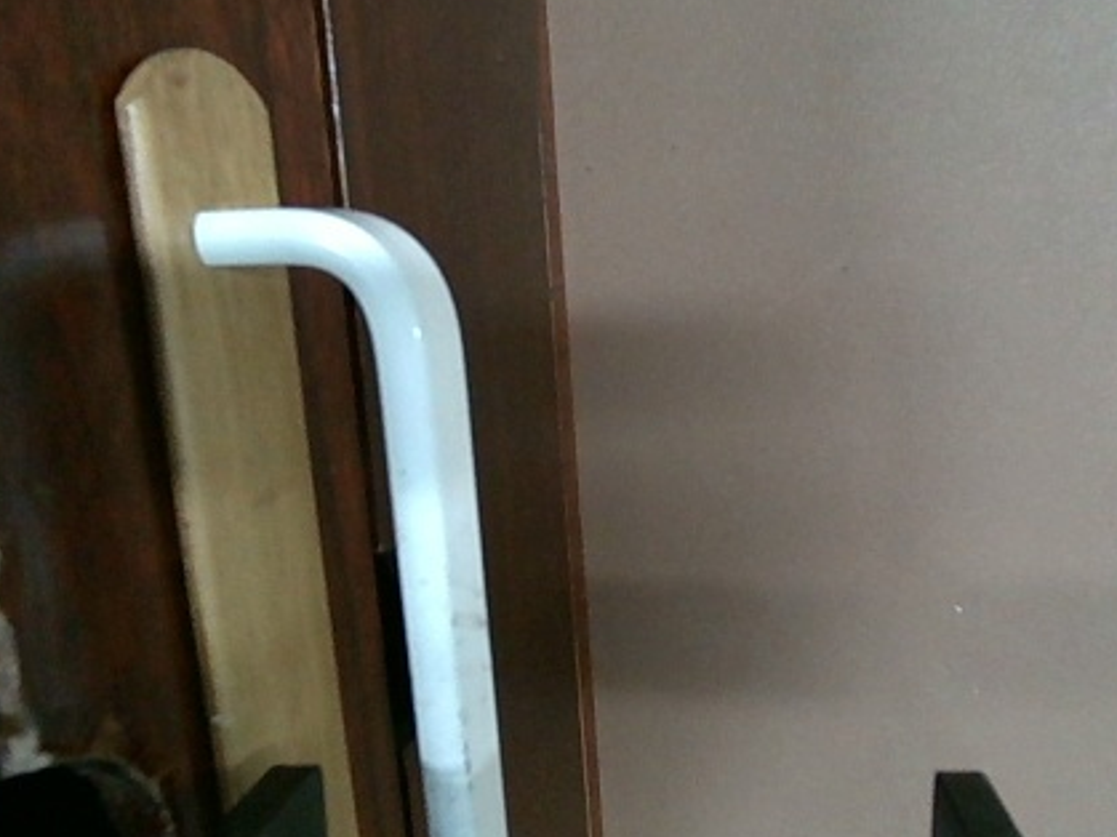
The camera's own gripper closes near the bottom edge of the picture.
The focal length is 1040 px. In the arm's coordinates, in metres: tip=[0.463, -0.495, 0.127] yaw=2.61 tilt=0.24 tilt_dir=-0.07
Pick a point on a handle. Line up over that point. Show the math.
Handle: at (385, 267)
Where the gripper would land: (758, 564)
Offset right in the picture ≈ -0.025 m
Offset up in the picture ≈ 0.090 m
Picture right, in the arm's axes = (cos(yaw), sin(yaw)) = (cos(2.61), sin(2.61)) = (-0.862, 0.507)
Picture up, in the arm's axes = (-sin(yaw), cos(yaw)) = (-0.507, -0.862)
Move = offset right · picture right + offset up · picture up = -0.025 · (-0.862, 0.507) + 0.090 · (-0.507, -0.862) = (-0.024, -0.090) m
Goal = tip + move = (0.463, -0.495) + (-0.024, -0.090) = (0.439, -0.585) m
Distance to move = √((-0.024)² + (-0.090)²) = 0.093 m
Lined up before moving (within 0.02 m)? 0.093 ≥ 0.02, so no
